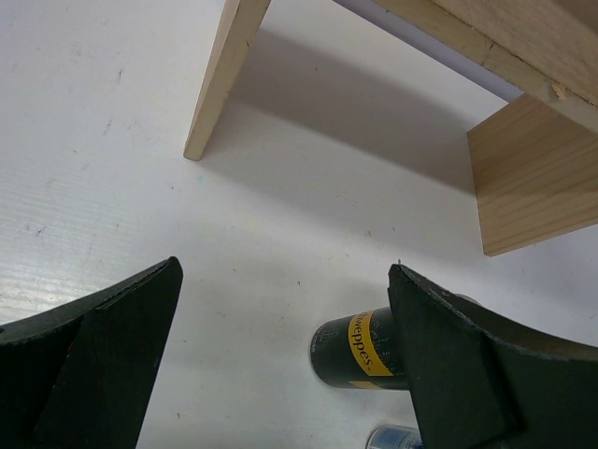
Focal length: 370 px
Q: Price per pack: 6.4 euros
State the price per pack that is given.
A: The price per pack is 6.4 euros.
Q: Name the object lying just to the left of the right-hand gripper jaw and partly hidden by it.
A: It is a dark Schweppes can with a yellow band.
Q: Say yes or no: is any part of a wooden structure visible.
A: Yes, it is.
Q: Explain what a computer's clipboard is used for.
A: It temporarily holds copied or cut data so that it can be pasted somewhere else.
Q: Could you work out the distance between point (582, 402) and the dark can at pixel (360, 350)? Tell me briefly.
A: About 20.7 cm, straight-line.
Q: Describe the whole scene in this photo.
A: A robot gripper's two dark jaws reach in from the bottom of the view over a pale, lightly scuffed surface. A dark Schweppes can lies on its side near the right jaw, with part of a blue object below it. A light wooden structure stands across the top and right, casting a shadow on the surface.
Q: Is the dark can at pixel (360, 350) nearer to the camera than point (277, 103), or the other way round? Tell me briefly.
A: That would be the dark can at pixel (360, 350).
